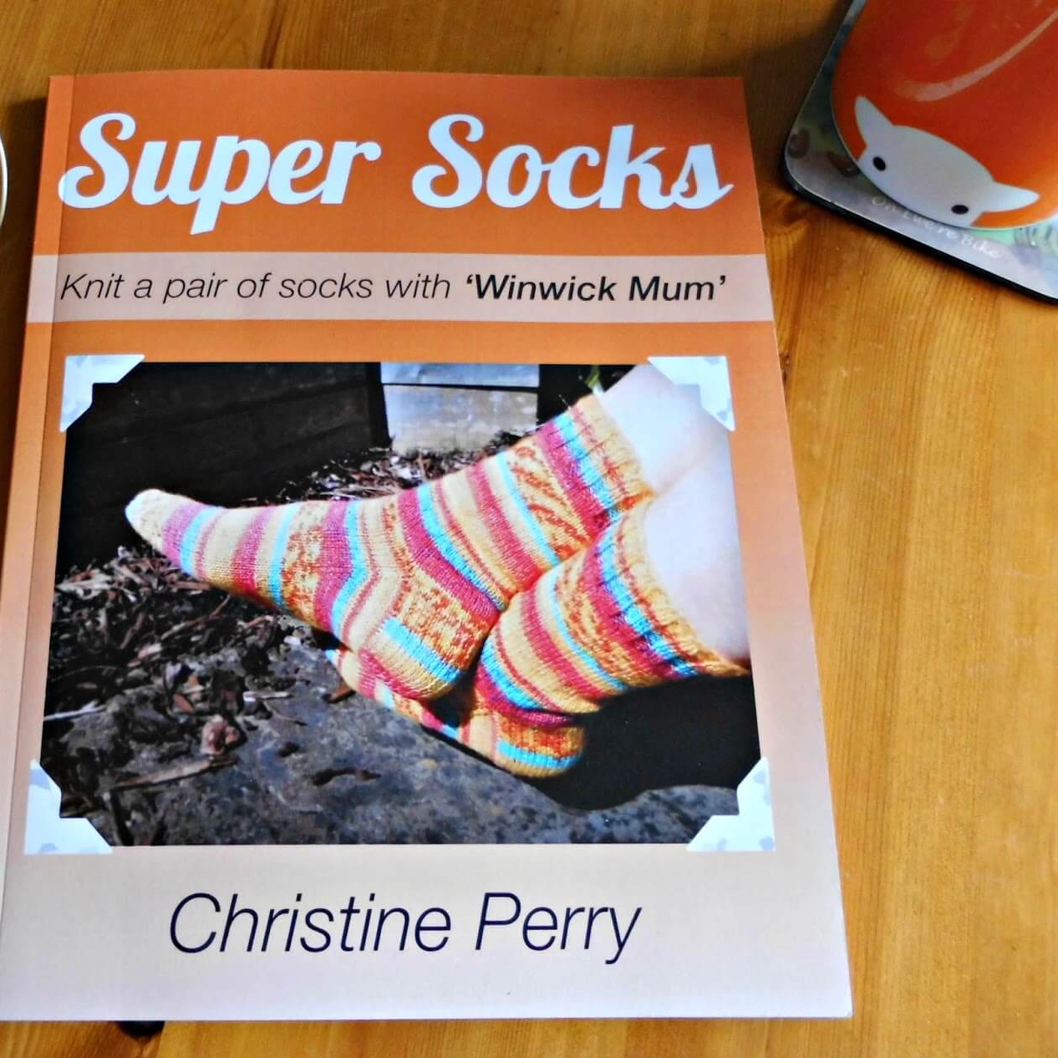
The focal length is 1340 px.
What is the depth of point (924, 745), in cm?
31.2
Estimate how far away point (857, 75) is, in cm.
33.6
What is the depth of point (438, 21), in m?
0.366
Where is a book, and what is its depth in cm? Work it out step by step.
Position in the image: (403, 566)
Edge pixels: (376, 78), (429, 1014)
Size in the image = sqrt((429 - 376)**2 + (1014 - 78)**2) = 937 px
True size ~ 22.5 cm
Depth = focal length * true size / size in the image = 1340 * 22.5 / 937 = 32.2 cm
